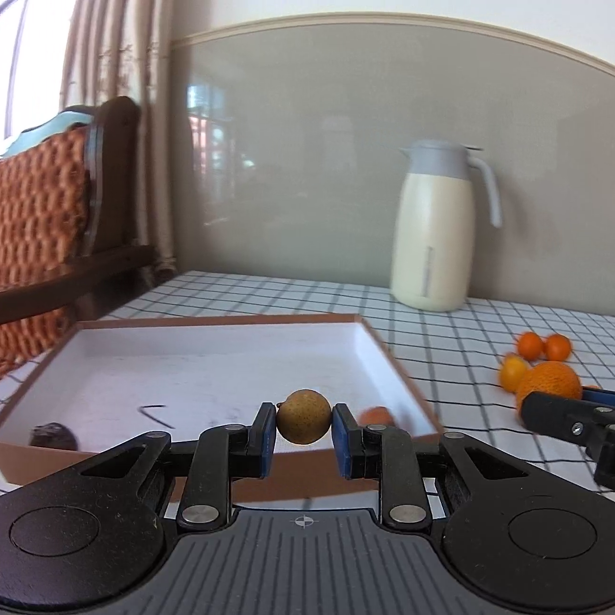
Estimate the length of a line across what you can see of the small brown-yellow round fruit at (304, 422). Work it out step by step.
Physical size ≈ 2.3 cm
Opposite edges: (304, 389), (304, 444)
Size in the image = 444 - 389 = 55 px
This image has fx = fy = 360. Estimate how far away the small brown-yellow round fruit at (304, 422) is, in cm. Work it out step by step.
Distance from the camera = focal length × physical size / size in the image = 360 × 2.3 / 55 = 15.1 cm
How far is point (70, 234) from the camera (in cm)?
57.1
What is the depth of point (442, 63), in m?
0.504
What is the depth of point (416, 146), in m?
0.490
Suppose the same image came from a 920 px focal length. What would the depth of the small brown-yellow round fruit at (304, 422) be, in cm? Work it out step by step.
Distance from the camera = focal length × physical size / size in the image = 920 × 2.3 / 55 = 38.5 cm
